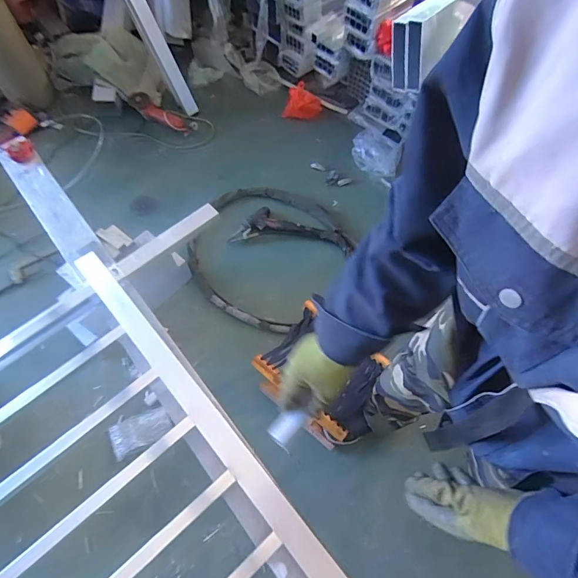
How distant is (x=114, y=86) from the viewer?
169.3 cm

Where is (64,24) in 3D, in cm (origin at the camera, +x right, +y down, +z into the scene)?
(-109.1, -128.5, 191.2)

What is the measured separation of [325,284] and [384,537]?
31.57 inches

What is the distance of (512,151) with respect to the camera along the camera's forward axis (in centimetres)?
23.9

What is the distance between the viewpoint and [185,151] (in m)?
1.726

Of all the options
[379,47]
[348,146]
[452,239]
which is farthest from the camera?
[348,146]

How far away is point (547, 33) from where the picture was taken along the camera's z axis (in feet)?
0.712

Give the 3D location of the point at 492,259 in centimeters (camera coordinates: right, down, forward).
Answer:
(14.0, -2.0, 27.1)

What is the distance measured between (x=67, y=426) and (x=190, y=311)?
20.33 inches

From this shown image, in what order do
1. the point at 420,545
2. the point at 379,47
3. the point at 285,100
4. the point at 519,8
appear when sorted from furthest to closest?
1. the point at 285,100
2. the point at 379,47
3. the point at 420,545
4. the point at 519,8

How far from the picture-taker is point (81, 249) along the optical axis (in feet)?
3.225

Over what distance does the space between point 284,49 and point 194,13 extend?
48.8 centimetres

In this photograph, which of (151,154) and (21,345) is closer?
(21,345)

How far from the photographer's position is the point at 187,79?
1.872 meters

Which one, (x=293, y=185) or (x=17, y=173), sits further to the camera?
(x=293, y=185)

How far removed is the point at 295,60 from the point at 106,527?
1.904 m

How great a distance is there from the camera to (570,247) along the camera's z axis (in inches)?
9.17

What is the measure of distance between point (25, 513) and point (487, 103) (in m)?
1.387

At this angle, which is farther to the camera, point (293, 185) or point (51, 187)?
point (293, 185)

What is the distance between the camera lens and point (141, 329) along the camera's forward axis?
877mm

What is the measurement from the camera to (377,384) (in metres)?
0.893

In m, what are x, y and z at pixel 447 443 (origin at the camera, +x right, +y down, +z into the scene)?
(0.232, 0.226, 0.575)

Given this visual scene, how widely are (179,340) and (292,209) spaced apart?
0.672m
